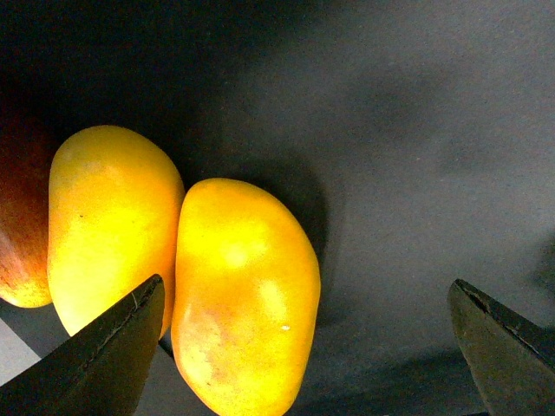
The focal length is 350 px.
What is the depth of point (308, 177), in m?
0.151
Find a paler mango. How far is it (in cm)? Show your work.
Pixel: (112, 225)
Opposite edges: (49, 228), (176, 236)
Size in the image = √((176 − 49)² + (236 − 228)²) = 127 px
Physical size ≈ 4.7 cm
Depth = focal length × physical size ÷ size in the image = 350 × 4.7 ÷ 127 = 13.0 cm
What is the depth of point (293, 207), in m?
0.159
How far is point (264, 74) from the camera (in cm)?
13.7
